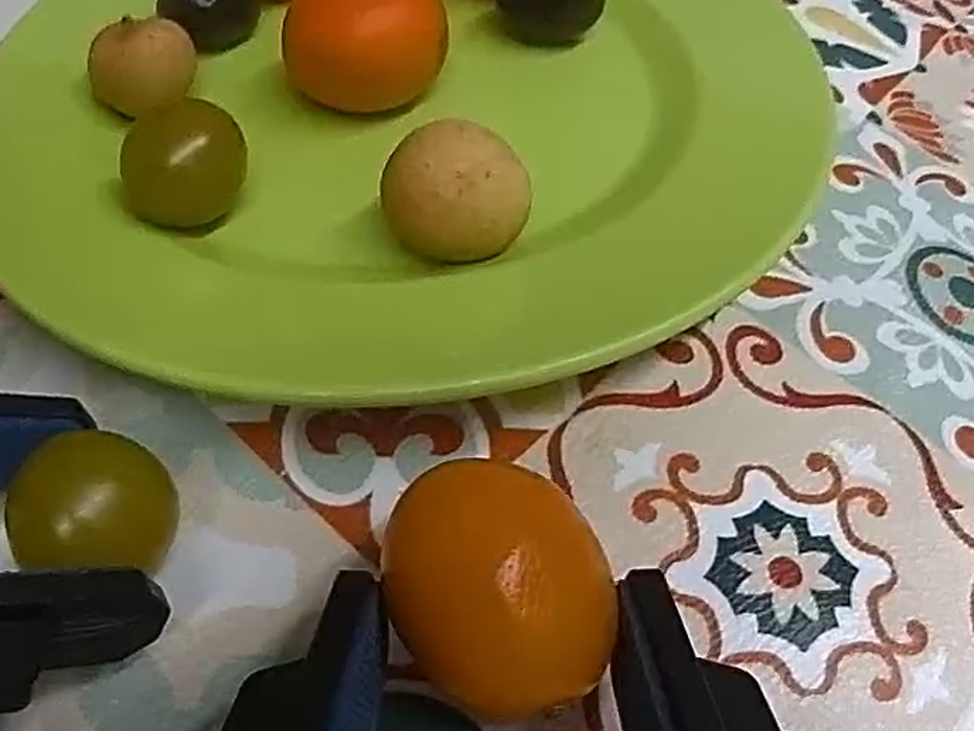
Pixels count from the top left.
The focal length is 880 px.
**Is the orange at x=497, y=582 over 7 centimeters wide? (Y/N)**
N

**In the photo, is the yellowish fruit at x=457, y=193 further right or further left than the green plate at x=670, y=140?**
Left

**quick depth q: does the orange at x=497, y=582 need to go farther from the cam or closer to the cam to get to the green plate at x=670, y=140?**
Farther

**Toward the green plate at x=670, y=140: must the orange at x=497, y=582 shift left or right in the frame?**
Right

